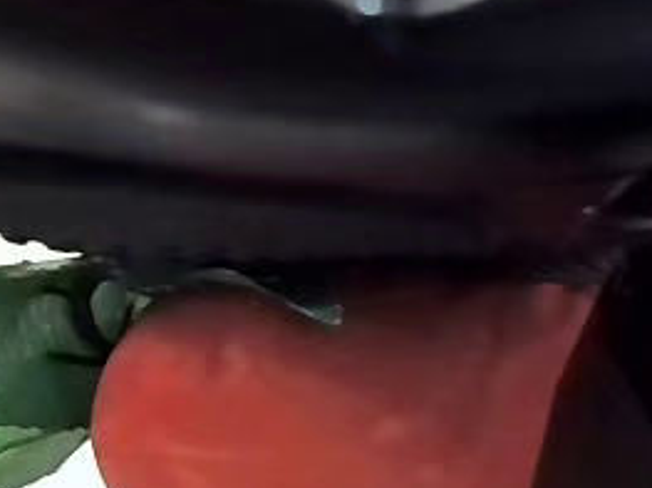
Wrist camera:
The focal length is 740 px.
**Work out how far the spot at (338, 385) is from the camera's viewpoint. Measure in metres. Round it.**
I'd estimate 0.09 m.

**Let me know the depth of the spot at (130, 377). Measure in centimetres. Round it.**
Looks like 9 cm.

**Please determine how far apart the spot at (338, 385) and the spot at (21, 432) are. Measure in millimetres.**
Approximately 56 mm.

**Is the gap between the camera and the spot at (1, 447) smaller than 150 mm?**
yes

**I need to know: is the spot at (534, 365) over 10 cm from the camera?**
no

